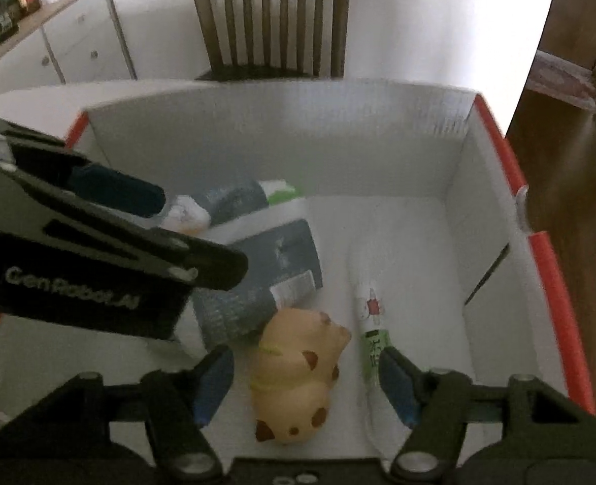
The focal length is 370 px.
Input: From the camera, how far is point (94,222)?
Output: Depth: 0.094m.
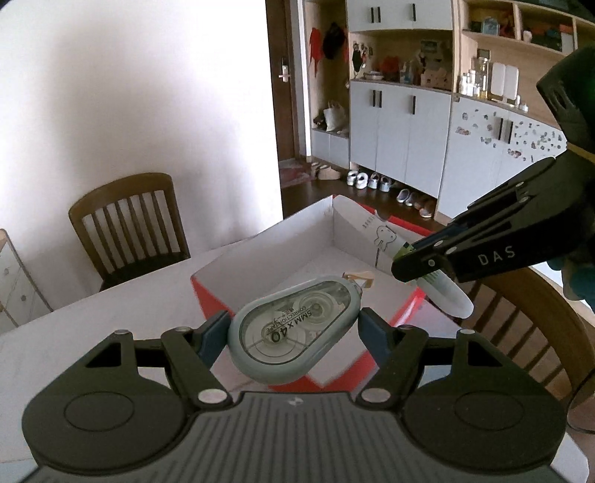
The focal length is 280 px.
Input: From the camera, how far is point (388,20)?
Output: Depth: 1.472m.
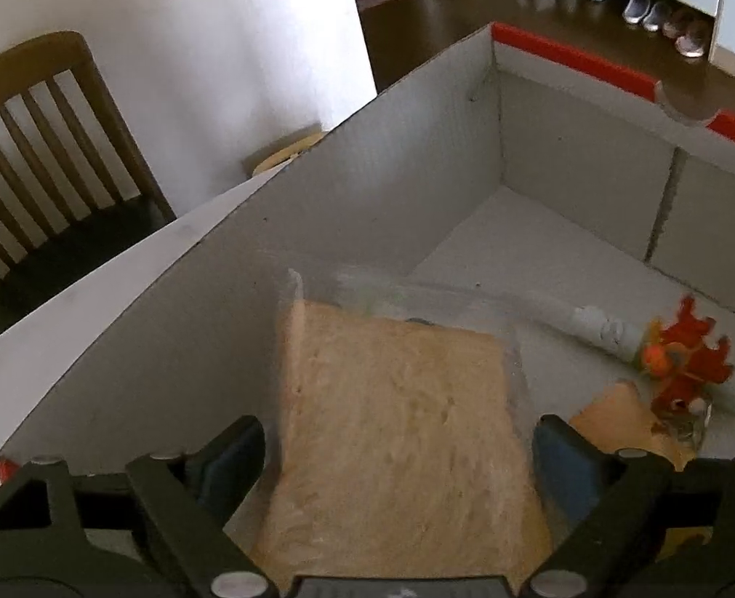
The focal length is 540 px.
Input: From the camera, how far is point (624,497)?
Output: Depth: 0.079m.
